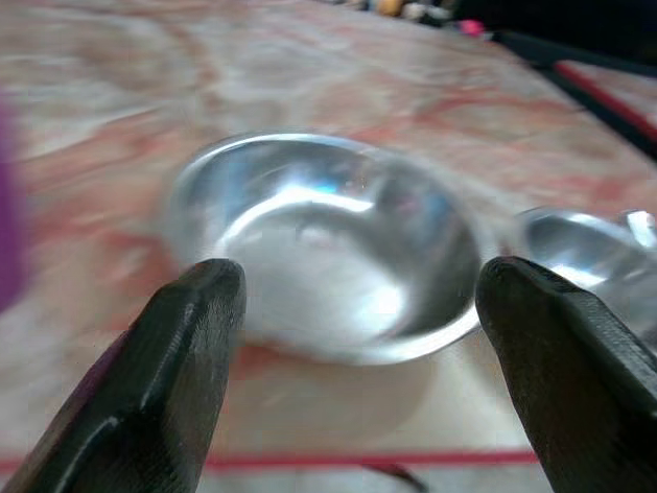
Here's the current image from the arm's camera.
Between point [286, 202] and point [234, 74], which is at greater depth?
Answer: Point [234, 74].
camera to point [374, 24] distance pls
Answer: 31.4 in.
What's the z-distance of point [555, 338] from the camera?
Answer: 2.8 in.
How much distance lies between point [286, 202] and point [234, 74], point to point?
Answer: 9.7 in.
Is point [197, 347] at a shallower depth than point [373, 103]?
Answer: Yep.
